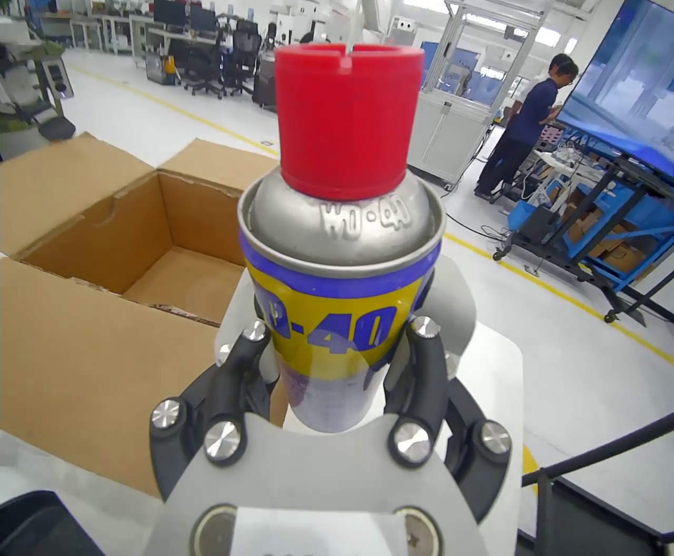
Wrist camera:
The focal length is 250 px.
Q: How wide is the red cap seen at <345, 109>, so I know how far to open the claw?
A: The red cap seen at <345, 109>: about 0.032 m.
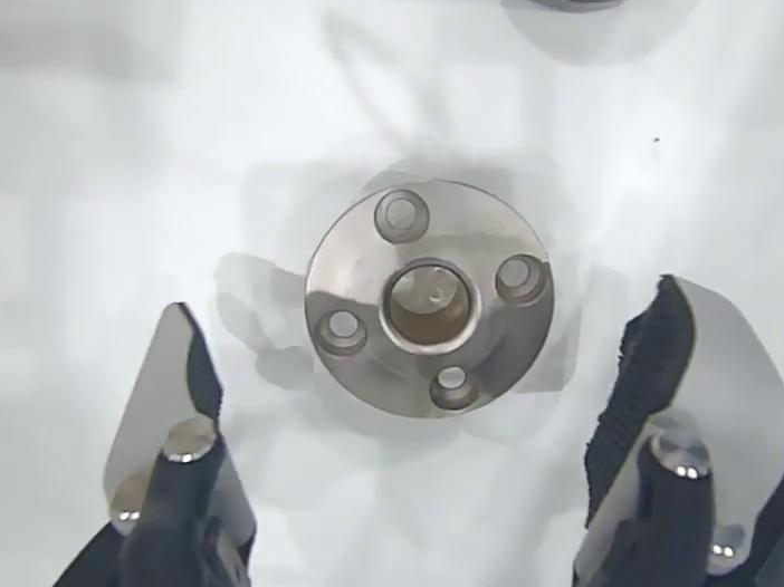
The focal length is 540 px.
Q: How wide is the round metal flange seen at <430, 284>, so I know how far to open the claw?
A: The round metal flange seen at <430, 284>: about 0.051 m.
